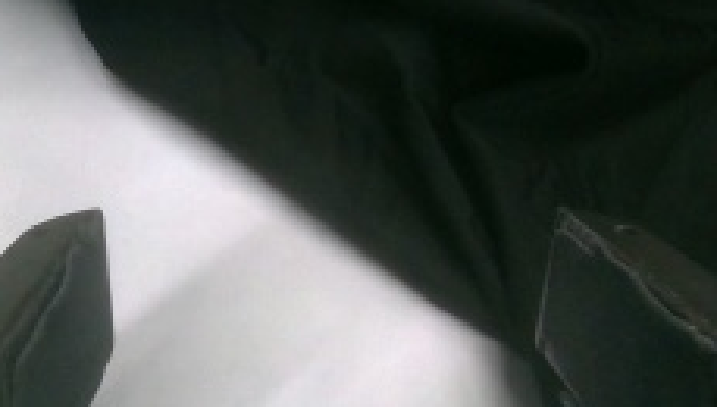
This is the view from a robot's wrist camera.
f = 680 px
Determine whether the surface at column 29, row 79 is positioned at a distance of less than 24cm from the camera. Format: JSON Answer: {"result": true}
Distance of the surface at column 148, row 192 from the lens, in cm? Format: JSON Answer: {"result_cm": 14.5}
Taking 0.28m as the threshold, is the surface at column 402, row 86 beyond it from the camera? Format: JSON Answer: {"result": false}
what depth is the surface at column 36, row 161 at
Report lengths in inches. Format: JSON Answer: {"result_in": 5.5}
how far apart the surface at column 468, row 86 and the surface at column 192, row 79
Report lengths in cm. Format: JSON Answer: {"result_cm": 7.1}
